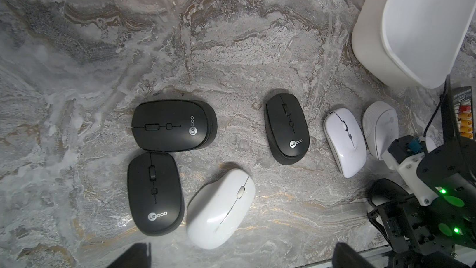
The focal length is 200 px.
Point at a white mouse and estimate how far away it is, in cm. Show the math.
Position in the image: (221, 209)
Endpoints: (199, 190), (239, 225)
Size in pixels = √((239 - 199)² + (225 - 190)²) = 53 px
Physical size ≈ 6.8 cm
Depth = focal length · physical size / size in pixels = 200 · 6.8 / 53 = 25.7 cm
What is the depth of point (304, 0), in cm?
29.1
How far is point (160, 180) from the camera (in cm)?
22.7
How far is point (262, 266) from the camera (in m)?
0.309
